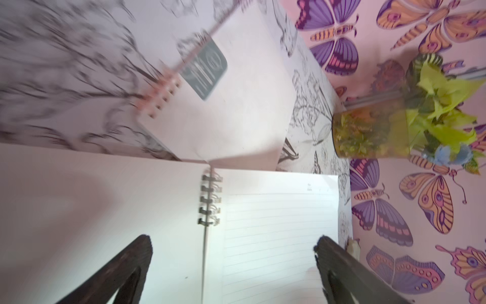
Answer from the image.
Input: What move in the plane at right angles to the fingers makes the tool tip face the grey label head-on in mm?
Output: 33 to the left and 75 up
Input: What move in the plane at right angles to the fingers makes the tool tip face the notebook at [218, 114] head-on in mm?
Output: 18 to the left and 36 up
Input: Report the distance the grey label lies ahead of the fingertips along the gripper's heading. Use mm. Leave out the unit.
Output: 128
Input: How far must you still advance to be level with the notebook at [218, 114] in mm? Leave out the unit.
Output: 119
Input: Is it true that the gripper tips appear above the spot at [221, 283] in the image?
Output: yes
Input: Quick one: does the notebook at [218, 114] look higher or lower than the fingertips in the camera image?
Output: higher
